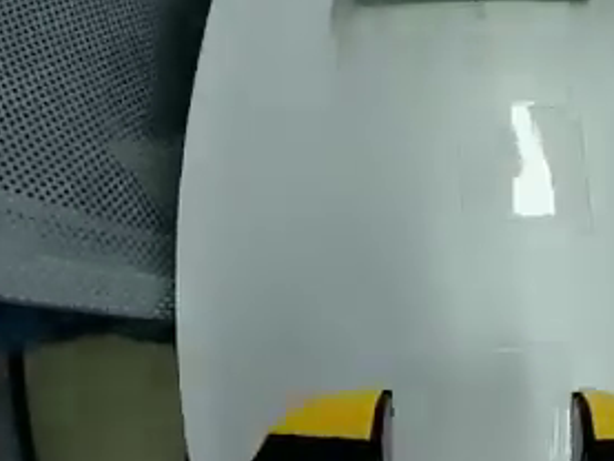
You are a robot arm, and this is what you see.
Measured from the camera, the surface at [74, 255] is 17.6 cm away.
Between the surface at [524, 362] and the surface at [462, 72], the more distant from the lens is the surface at [462, 72].
The surface at [524, 362] and the surface at [581, 247] sit about 4.9 cm from each other.
In the real scene, the surface at [140, 74] and the surface at [462, 72] are separated by 16.4 cm, point to point.
The camera is separated from the surface at [499, 149] by 16.9 cm.
Seen from the camera, the surface at [140, 74] lies at a depth of 23.0 cm.
The estimated depth of the surface at [581, 247] from the camera is 15.3 cm.
